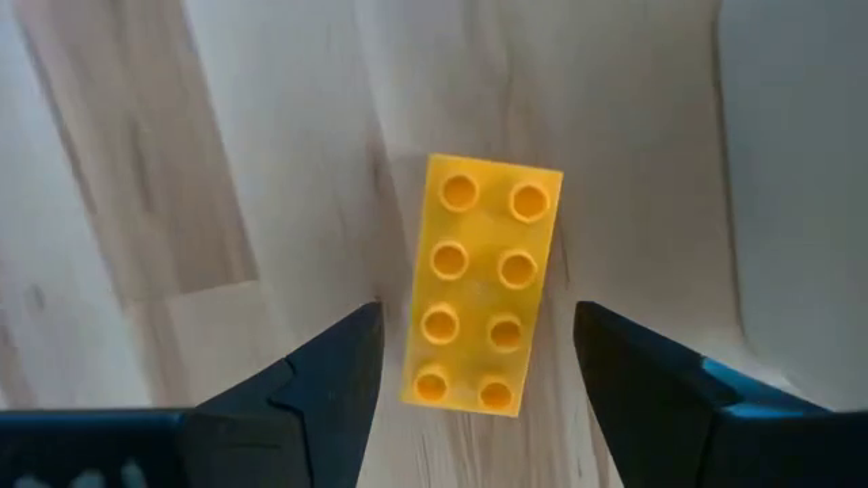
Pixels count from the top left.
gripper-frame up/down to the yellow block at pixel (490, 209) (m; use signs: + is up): 0.028
